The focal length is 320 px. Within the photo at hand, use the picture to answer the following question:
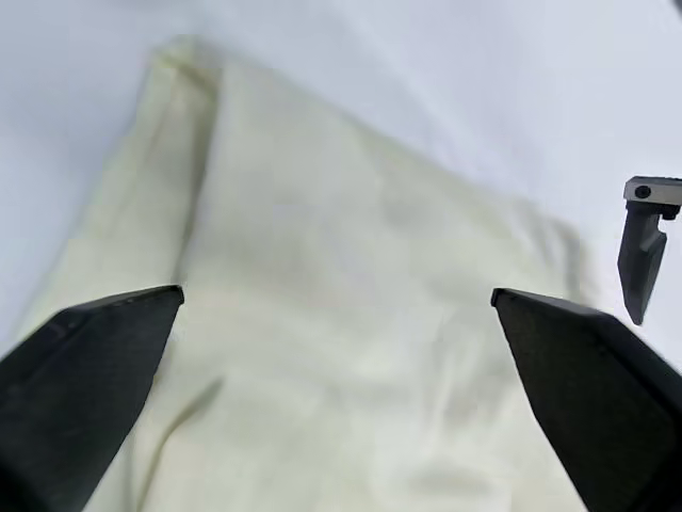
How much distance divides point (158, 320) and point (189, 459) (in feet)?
0.218

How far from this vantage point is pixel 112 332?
0.226ft

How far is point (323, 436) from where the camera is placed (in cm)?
14.8

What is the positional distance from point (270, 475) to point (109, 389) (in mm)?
89

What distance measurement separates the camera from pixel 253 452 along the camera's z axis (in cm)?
13.2

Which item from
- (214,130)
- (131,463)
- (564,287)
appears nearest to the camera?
(131,463)

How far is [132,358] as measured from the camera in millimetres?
76

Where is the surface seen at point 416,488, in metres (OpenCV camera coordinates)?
(0.039, 0.110, 0.166)

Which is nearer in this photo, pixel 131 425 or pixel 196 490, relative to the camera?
pixel 131 425

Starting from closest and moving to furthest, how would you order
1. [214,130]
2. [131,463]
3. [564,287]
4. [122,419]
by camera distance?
1. [122,419]
2. [131,463]
3. [214,130]
4. [564,287]

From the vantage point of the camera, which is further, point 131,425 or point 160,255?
point 160,255

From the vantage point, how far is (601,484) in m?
0.059

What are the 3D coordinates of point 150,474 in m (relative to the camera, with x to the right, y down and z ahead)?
(-0.068, 0.072, 0.115)

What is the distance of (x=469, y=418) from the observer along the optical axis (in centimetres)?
19.3

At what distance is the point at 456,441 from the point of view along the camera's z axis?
186mm

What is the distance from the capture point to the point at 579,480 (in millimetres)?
64

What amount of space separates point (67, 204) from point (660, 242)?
0.962 ft

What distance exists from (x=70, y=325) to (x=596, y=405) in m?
0.099

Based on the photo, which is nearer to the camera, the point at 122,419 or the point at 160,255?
the point at 122,419

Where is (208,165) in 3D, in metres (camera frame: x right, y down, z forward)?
(-0.061, -0.049, 0.149)

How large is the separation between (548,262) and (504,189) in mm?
72

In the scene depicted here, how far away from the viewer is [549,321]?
7.3cm

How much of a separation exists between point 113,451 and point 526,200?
0.308m
